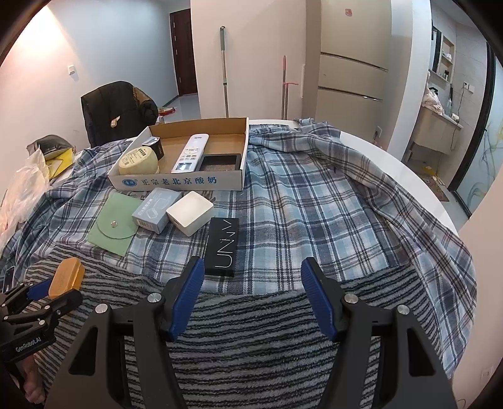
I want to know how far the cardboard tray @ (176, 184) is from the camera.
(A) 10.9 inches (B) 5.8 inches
A
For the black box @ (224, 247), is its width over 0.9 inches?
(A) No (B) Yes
B
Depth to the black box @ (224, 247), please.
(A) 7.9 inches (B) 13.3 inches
A
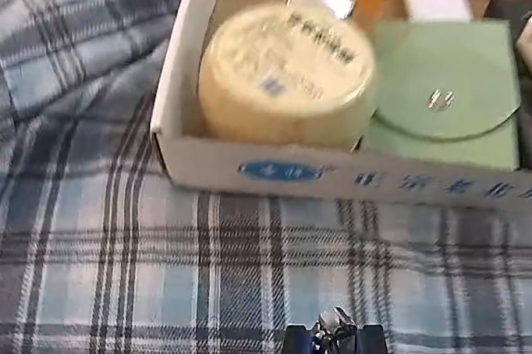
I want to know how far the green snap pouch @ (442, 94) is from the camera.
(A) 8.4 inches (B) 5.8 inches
A
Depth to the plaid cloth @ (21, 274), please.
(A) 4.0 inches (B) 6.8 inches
B
